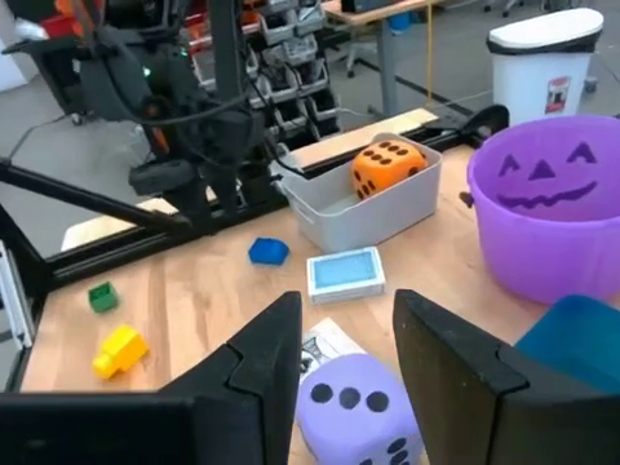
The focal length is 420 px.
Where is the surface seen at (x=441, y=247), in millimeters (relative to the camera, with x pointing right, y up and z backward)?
(168, -19, -535)

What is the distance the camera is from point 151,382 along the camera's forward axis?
0.456 m

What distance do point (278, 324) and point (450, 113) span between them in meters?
2.818

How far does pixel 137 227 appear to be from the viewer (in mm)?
683

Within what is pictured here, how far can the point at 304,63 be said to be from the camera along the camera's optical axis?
2.149 meters

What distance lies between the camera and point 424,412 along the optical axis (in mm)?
84

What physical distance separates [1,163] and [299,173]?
0.411 metres

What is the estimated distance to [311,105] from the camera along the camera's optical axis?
226.4cm

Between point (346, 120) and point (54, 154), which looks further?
point (54, 154)

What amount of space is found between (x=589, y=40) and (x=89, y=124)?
4.057 m

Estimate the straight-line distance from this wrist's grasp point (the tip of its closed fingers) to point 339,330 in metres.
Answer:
0.343

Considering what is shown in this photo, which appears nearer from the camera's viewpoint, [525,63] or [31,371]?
[31,371]

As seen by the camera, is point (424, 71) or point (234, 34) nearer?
point (234, 34)

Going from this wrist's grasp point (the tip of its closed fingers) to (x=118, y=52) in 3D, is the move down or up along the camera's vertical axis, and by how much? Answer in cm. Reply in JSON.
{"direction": "up", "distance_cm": 17.5}

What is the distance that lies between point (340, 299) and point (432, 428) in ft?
1.363

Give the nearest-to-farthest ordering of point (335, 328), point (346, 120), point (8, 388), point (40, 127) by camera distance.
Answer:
point (335, 328), point (8, 388), point (346, 120), point (40, 127)

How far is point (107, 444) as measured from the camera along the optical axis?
0.035 metres

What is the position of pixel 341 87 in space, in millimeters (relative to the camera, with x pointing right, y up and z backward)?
(261, 1201, -3448)

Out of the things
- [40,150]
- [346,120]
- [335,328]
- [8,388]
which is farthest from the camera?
[40,150]

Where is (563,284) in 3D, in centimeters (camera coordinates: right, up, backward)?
(23.5, -4.8, -38.4)

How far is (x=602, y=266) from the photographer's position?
358 millimetres

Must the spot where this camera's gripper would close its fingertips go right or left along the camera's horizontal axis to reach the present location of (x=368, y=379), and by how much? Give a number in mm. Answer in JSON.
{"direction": "right", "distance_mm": 36}

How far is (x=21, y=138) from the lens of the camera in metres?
3.921

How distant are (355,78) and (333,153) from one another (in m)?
3.046

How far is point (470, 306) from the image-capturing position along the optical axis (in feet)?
1.481

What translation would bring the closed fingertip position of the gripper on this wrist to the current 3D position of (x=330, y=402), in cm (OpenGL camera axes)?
(0.6, -10.8, -20.1)

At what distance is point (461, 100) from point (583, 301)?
2.765 metres
